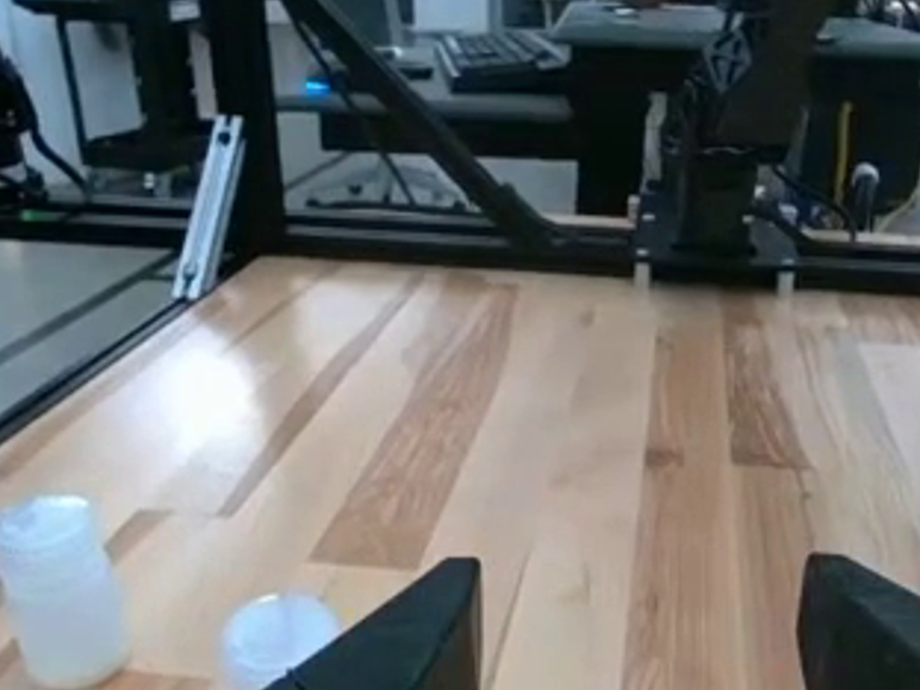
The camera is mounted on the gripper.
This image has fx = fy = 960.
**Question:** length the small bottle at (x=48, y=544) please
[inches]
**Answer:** approximately 2.6 in

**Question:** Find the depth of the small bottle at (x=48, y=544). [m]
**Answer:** approximately 0.301 m

